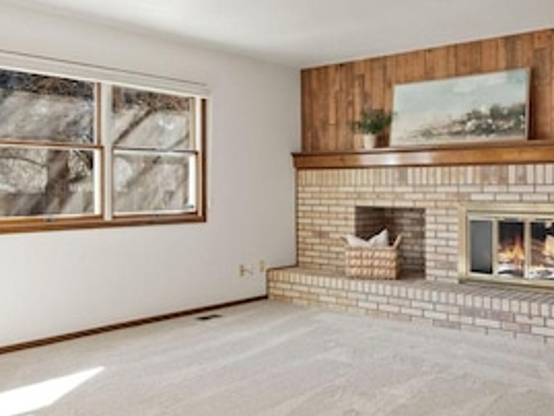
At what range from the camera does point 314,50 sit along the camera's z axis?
19.8 ft

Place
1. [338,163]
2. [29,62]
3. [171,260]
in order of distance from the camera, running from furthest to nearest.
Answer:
[338,163] > [171,260] > [29,62]

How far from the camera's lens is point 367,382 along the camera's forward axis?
3.89 m

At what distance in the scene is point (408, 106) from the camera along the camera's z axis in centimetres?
616

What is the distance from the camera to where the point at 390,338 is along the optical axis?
501 centimetres

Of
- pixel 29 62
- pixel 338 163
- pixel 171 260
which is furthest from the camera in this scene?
pixel 338 163

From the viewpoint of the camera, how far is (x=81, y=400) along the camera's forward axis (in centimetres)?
337

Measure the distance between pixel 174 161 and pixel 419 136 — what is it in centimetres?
217

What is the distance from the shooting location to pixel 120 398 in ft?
11.2

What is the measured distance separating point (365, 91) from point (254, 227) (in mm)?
1670

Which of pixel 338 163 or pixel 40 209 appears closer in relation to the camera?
pixel 40 209

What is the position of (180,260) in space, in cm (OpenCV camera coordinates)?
(-84, 45, 560)

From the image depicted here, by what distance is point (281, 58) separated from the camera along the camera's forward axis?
20.9 ft

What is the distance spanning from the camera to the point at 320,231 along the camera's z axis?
6.78m

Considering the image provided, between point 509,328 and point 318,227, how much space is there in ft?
7.22

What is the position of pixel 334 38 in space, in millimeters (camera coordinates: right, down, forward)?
(447, -1394, 5590)

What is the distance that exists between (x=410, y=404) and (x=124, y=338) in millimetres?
2164

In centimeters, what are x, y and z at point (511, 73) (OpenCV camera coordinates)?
(186, -109, 568)

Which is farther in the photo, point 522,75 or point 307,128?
point 307,128

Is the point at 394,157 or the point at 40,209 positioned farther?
the point at 394,157

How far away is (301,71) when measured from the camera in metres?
6.94

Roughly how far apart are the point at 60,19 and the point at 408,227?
391 centimetres

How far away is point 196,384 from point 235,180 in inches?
108
